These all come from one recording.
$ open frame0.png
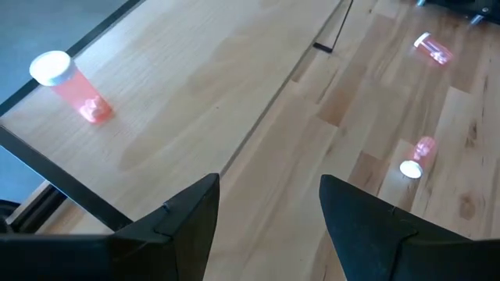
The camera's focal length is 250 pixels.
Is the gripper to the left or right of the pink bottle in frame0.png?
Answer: Right
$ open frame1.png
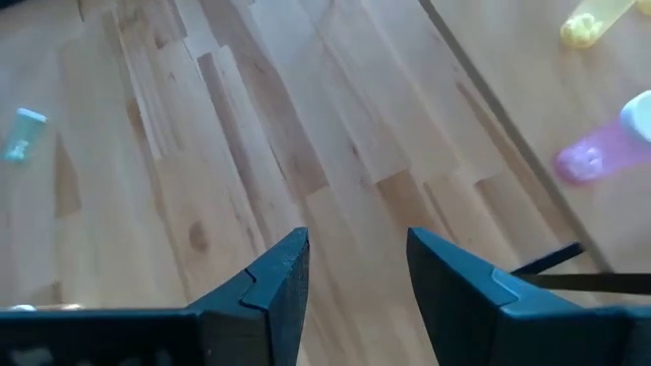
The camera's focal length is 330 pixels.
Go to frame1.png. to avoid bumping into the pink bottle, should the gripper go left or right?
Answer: Left
